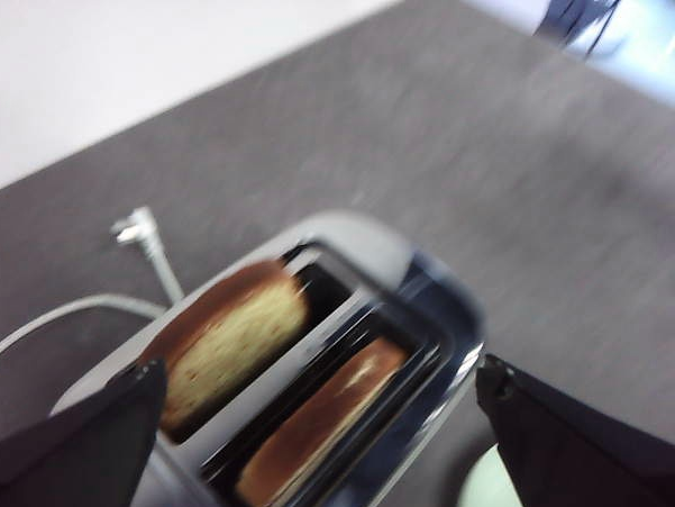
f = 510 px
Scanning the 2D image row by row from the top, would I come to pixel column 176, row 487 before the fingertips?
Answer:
Nope.
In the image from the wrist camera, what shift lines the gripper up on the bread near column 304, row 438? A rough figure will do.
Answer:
1 centimetre to the left and 10 centimetres down, roughly.
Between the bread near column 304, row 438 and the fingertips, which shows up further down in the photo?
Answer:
In the photo, the bread near column 304, row 438 appears further down.
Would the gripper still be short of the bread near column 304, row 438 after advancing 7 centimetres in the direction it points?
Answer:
yep
